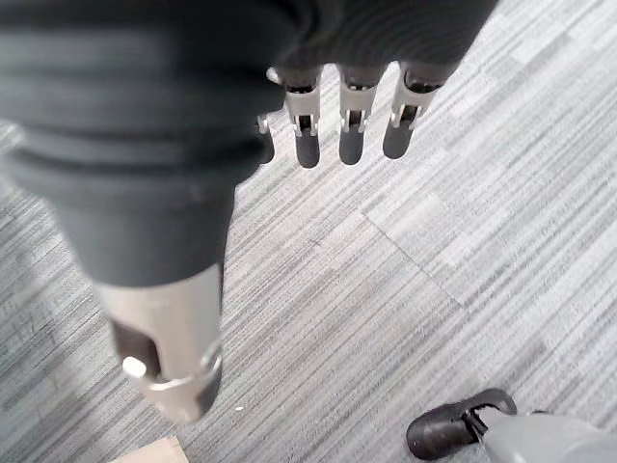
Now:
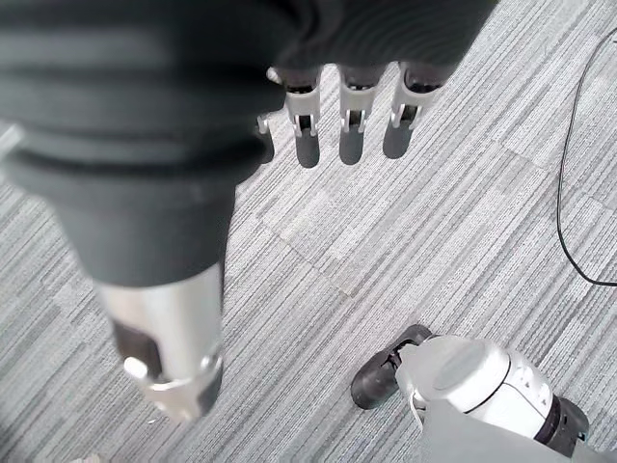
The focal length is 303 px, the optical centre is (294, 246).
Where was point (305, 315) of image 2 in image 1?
[411, 320]
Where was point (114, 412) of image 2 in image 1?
hidden
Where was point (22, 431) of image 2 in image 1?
[96, 402]
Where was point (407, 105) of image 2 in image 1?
on the gripper
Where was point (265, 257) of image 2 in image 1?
[369, 253]
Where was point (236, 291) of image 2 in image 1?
[337, 285]
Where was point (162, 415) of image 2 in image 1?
[248, 404]
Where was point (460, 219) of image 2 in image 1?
[590, 238]
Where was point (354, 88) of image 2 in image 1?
on the gripper
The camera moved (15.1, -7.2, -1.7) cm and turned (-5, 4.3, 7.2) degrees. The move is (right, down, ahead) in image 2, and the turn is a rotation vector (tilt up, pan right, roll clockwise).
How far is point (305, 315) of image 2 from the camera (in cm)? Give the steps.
Same point in image 1: (411, 320)
Lens distortion: small
Without the rotation = (411, 320) rotated by (5, -4.3, -7.2) degrees = (390, 278)
Shift in x = 390 - 305 = 85 px
Pixels from centre = 390 - 294 = 96 px
Depth = (focal length * move right - pixels from centre * move ahead) / shift = (303 * 15.1 - 96 * (-1.7)) / 85 = (4575.3 - (-163.2)) / 85 = 4738.5 / 85 = 55.7 cm
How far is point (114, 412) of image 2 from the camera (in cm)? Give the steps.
Same point in image 1: hidden, so can't triangulate
Estimated depth ~ 55.4 cm
